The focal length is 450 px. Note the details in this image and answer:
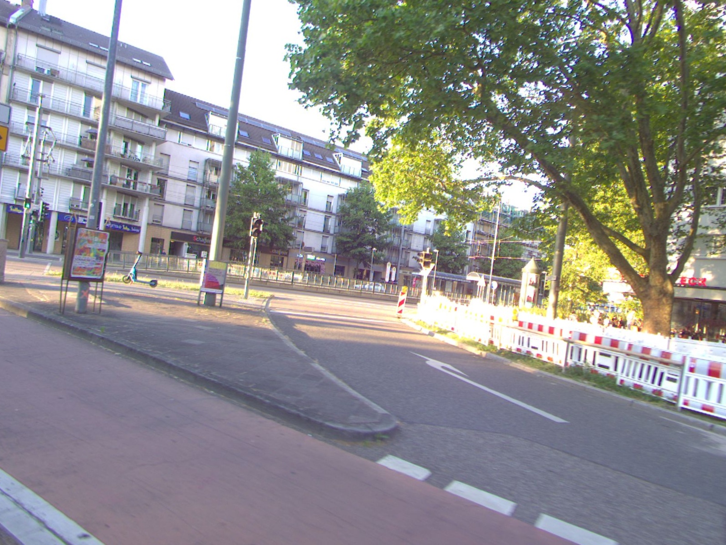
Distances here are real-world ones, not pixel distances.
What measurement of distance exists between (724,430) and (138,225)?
173 feet

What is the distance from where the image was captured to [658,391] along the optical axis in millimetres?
10166

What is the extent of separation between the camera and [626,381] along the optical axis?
8995 mm

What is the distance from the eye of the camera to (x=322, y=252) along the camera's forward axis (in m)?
63.2

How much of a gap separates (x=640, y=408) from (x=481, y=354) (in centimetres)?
469

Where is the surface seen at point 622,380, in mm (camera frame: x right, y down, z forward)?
(5406, 2162, 9051)

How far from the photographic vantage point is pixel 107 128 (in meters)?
8.47

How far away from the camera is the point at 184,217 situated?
53291 mm

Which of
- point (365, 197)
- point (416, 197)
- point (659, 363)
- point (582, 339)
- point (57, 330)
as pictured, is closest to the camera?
point (57, 330)

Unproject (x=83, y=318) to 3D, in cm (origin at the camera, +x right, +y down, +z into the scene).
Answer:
(-486, 78, 798)

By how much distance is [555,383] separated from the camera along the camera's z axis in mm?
9138

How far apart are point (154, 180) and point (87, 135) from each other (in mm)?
8014

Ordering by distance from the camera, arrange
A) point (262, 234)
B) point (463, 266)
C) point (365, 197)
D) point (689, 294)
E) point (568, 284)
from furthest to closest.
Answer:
point (463, 266) > point (365, 197) > point (568, 284) > point (689, 294) > point (262, 234)

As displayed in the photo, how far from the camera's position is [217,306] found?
1317 cm

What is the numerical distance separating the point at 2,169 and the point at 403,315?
130 feet

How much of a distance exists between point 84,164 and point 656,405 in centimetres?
4988

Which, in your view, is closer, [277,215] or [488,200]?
[488,200]

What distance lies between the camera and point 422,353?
10.7 meters

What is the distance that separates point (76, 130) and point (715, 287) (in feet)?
171

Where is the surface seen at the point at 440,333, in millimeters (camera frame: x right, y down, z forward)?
(2735, 2076, 15654)

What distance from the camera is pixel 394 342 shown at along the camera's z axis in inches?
463

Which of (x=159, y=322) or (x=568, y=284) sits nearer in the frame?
(x=159, y=322)
